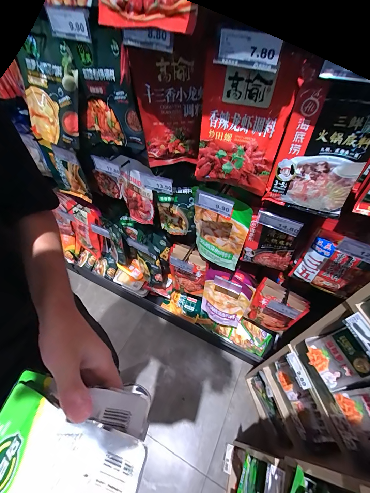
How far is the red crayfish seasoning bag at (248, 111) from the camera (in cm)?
46.4
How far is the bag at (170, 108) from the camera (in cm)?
53.1
